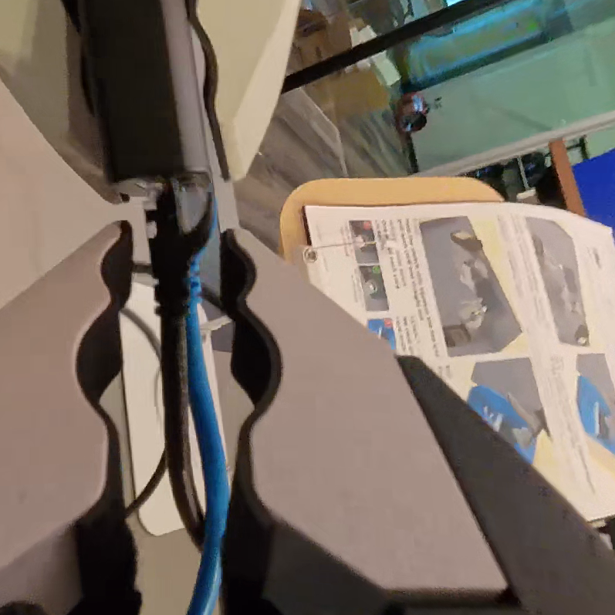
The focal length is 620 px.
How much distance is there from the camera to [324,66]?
2.006 meters

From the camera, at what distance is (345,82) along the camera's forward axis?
424.0cm

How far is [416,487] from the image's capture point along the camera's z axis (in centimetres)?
7.9

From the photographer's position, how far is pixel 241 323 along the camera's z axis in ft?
0.343

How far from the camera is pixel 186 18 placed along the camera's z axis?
120 millimetres

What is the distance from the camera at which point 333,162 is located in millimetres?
4462

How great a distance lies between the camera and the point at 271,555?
72 millimetres
